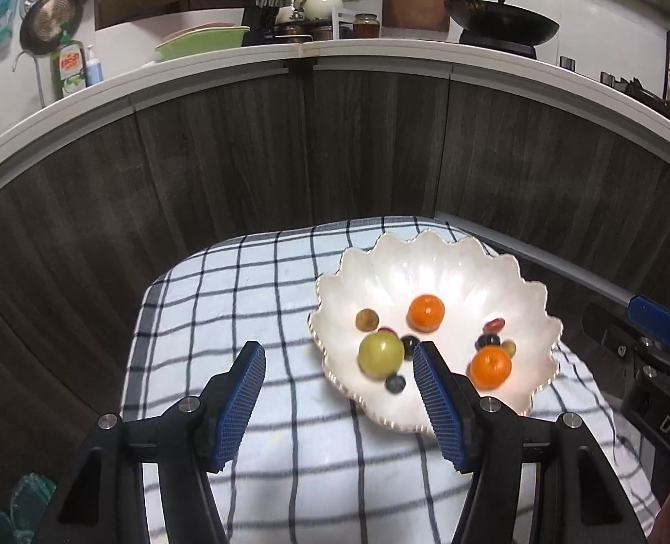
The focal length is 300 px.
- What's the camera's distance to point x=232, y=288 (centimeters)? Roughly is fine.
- 42 cm
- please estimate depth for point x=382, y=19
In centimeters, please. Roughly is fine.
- 84 cm
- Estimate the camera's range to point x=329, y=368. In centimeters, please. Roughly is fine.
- 25 cm
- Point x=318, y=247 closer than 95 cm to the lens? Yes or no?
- yes
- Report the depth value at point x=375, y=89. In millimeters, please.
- 567 mm
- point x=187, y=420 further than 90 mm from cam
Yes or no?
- no
